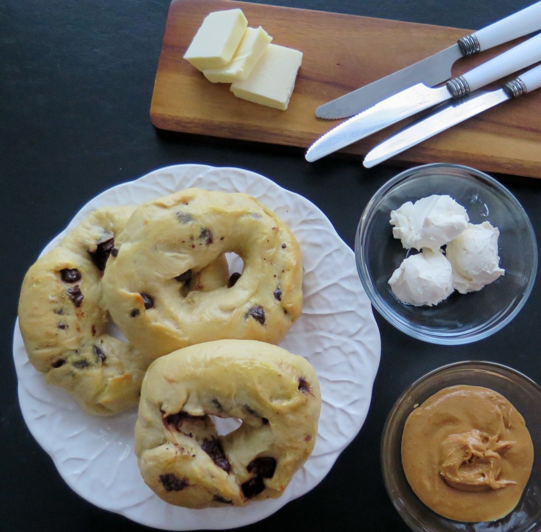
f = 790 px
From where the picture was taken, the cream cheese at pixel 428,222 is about 448 mm away.
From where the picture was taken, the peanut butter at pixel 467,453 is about 443 mm away.
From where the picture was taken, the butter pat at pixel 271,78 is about 487 mm away.
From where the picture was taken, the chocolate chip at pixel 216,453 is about 406 mm away.
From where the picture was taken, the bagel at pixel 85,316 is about 428 mm away.
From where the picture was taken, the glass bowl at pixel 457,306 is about 480 mm away.
